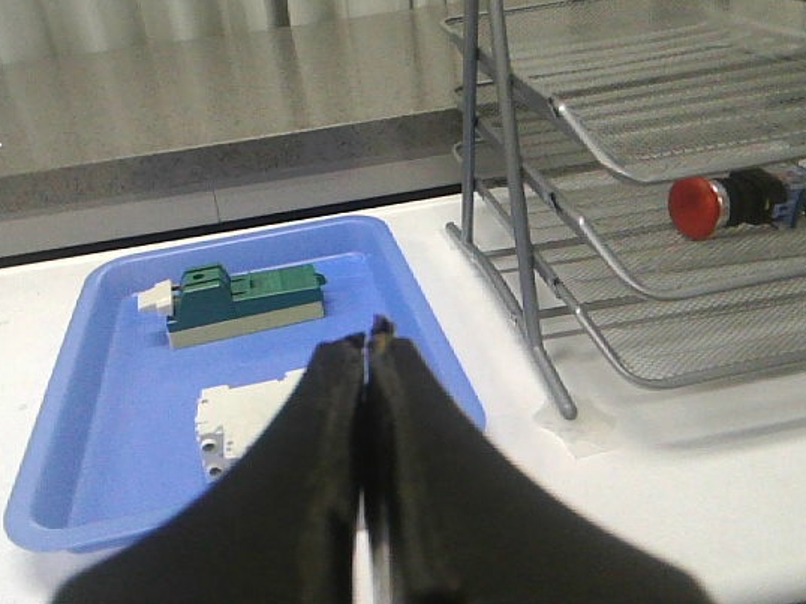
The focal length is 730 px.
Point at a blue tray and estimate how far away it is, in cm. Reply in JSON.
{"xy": [110, 469], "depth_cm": 44.7}
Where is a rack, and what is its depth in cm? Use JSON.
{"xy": [622, 93], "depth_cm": 50.2}
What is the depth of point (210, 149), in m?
0.71
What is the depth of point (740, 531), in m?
0.36
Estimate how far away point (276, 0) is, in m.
1.26
